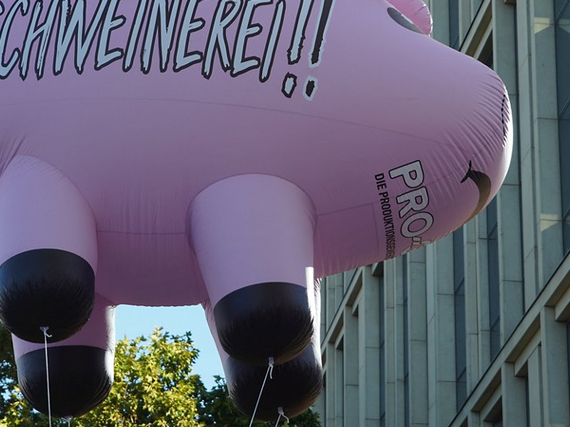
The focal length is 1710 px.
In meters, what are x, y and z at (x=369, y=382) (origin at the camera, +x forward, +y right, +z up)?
(41.33, 2.04, -4.08)

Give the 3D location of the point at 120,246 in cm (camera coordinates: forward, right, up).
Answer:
(991, -95, -19)

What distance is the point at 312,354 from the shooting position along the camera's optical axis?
10712 millimetres

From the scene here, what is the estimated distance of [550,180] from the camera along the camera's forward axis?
25.0 meters

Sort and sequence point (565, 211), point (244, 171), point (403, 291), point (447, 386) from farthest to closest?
point (403, 291)
point (447, 386)
point (565, 211)
point (244, 171)

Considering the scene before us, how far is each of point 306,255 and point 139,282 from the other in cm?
112

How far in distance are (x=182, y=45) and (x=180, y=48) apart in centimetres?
2

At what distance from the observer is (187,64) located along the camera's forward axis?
378 inches

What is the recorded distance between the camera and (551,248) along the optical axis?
24621mm

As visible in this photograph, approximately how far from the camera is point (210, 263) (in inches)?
381

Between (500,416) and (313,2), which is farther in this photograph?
(500,416)

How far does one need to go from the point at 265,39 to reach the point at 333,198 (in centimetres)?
100

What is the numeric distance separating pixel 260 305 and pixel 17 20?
2232 millimetres

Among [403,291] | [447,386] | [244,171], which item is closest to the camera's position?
[244,171]

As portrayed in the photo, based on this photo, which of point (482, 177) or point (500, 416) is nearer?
point (482, 177)

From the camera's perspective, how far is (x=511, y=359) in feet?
86.9

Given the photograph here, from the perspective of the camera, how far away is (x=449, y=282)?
3257 cm

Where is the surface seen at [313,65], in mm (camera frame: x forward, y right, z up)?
(9695, 160, 844)

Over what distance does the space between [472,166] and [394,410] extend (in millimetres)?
27056

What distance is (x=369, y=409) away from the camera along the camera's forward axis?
40502 millimetres

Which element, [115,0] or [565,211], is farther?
[565,211]

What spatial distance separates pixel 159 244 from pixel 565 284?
14.5 m

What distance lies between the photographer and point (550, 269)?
24.6 meters
